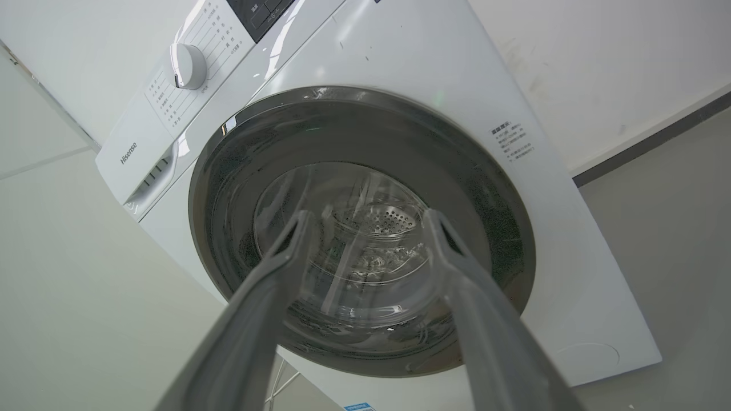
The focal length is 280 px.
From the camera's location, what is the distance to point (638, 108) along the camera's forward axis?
0.772 m

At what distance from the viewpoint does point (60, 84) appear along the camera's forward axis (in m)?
1.155

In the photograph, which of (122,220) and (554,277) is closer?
(554,277)

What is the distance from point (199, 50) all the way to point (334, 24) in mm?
186

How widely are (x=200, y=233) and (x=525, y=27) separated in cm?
92.0

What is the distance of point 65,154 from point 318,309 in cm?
135.7

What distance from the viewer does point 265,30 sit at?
332 millimetres

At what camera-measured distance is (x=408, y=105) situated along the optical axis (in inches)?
10.89

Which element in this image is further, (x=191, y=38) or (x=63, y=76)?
(x=63, y=76)

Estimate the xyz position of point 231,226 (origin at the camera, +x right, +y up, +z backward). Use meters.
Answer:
(-0.204, -0.038, -0.436)

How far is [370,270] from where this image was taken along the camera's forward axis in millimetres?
502

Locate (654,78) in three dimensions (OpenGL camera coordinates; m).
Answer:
(0.797, 0.339, -0.728)

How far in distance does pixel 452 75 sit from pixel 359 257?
0.320 metres

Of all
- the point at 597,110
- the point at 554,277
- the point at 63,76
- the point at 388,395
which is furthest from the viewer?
the point at 63,76

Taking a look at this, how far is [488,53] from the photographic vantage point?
0.947 ft

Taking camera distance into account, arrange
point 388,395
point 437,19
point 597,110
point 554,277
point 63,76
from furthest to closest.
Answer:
point 63,76, point 597,110, point 388,395, point 554,277, point 437,19

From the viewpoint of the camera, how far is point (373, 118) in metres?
0.292

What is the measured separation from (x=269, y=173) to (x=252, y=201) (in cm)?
6.3

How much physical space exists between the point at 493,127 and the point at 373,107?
0.142 meters

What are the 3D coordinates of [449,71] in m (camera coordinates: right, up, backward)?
(0.093, 0.142, -0.302)

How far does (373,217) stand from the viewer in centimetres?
45.1

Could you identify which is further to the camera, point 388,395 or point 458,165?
point 388,395

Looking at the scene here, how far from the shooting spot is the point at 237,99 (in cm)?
37.0
